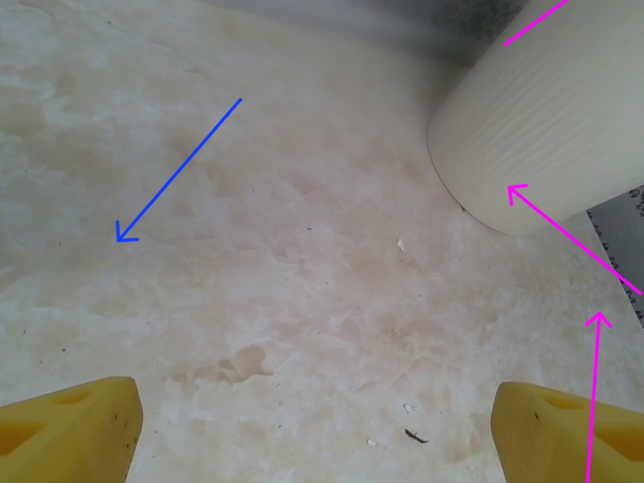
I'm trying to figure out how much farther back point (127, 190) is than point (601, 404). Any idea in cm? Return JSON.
{"answer_cm": 28.7}
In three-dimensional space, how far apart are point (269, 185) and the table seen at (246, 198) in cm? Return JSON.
{"answer_cm": 3.1}
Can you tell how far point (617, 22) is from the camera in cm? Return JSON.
{"answer_cm": 34.6}
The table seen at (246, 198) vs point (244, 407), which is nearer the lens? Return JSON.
{"answer": "point (244, 407)"}
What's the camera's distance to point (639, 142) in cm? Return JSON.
{"answer_cm": 38.6}
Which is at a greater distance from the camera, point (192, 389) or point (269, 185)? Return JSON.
{"answer": "point (269, 185)"}
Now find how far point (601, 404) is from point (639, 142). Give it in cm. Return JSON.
{"answer_cm": 40.4}
